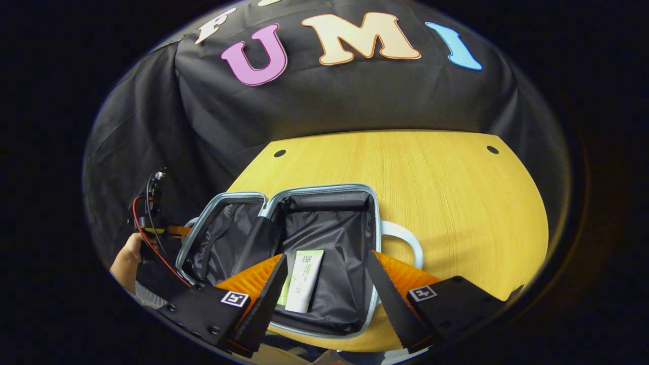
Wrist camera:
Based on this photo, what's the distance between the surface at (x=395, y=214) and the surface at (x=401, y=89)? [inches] 19.8 in.
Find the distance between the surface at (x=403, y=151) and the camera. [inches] 19.6 in.
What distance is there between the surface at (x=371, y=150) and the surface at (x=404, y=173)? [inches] 6.5 in.
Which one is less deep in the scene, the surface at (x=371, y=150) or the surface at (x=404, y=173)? The surface at (x=404, y=173).
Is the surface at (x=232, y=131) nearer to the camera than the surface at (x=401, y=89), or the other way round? The surface at (x=401, y=89).
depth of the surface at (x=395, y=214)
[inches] 13.3 in.
